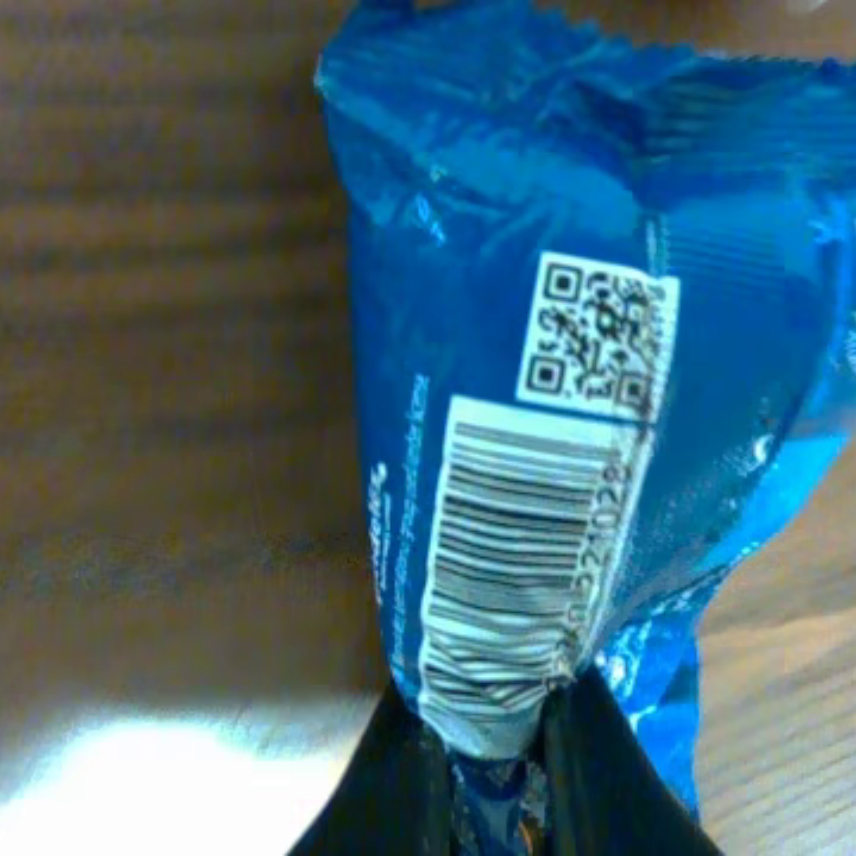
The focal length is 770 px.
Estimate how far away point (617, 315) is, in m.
0.066
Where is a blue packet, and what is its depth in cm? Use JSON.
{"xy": [662, 222], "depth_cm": 6.7}
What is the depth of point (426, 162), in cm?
6.6
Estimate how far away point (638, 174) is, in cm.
6.9
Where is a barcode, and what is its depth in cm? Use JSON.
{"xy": [540, 474], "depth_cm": 6.8}
